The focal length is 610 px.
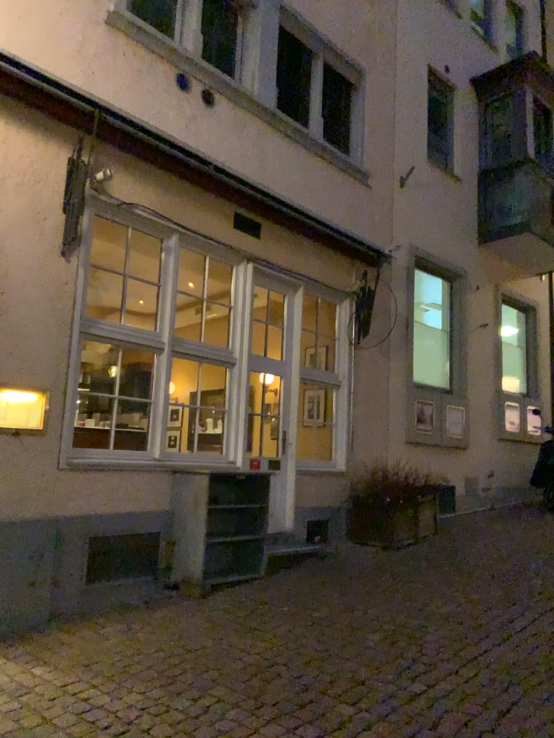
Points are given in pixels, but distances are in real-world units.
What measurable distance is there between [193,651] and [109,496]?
4.88 feet

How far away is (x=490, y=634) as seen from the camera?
12.2ft

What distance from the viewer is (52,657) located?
342 cm

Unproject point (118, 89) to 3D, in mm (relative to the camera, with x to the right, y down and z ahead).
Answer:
(-1215, -2097, 4742)

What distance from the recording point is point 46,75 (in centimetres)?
437

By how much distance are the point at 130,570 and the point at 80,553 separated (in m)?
0.50

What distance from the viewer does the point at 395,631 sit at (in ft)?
12.5

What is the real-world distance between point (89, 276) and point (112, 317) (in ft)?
1.21

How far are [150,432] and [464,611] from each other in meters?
2.64

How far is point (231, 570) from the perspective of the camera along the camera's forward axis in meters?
4.77

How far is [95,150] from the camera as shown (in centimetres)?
464

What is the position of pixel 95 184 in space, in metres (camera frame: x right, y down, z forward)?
(-1.37, -1.34, 4.66)

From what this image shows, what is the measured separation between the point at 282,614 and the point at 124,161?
3.56 m

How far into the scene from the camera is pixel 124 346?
15.8 ft

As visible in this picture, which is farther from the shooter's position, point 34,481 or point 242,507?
point 242,507

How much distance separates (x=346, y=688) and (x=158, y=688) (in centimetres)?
93

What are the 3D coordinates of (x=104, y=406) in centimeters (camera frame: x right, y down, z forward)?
(-131, 35, 469)

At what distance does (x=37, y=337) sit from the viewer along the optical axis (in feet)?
13.9

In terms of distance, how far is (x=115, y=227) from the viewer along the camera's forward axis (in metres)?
4.93
